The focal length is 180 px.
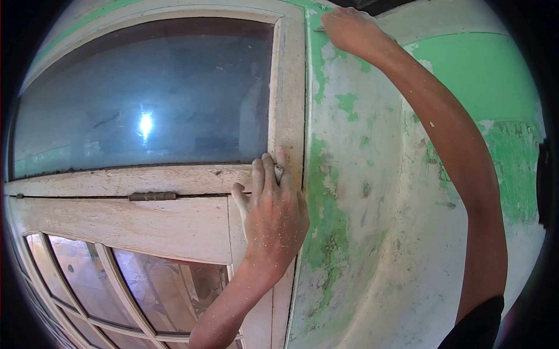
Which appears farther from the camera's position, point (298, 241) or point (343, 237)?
point (343, 237)

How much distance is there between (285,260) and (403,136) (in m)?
0.450

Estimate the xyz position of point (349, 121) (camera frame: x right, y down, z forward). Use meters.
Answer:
(0.146, -0.125, 0.328)

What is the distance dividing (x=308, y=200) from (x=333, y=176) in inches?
2.68

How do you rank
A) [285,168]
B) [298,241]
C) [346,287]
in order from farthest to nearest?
[346,287] > [285,168] > [298,241]

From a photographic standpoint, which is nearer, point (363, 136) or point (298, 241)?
point (298, 241)

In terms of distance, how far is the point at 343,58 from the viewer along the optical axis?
0.293m

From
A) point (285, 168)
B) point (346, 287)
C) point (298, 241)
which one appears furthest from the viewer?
point (346, 287)

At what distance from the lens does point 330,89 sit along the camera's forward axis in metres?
0.297

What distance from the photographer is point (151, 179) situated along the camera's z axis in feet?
0.721

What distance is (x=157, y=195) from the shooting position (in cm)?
21.9

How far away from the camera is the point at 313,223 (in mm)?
339

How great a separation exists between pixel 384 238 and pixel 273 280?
41.8 centimetres

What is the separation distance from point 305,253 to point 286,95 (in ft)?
0.997

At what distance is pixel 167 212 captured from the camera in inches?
9.28

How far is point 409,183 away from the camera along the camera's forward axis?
15.43 inches

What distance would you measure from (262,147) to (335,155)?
0.455ft

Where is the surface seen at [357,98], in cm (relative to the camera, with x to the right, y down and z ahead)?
(16.9, -18.1, 32.1)

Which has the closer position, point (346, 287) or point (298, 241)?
point (298, 241)

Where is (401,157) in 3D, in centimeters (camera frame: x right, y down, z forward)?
(34.7, -7.1, 41.0)

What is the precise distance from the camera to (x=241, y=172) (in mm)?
272

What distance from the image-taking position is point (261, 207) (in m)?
0.221

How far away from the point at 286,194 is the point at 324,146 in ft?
0.462
